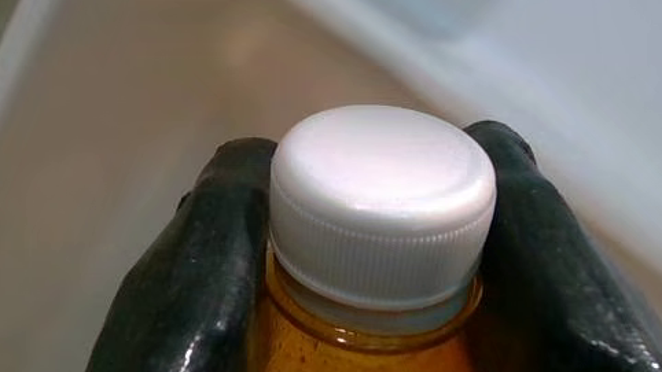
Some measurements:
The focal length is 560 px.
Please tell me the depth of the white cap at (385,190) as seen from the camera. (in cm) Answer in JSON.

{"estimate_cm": 6.4}

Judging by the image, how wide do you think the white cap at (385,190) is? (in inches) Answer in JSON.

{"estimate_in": 1.0}

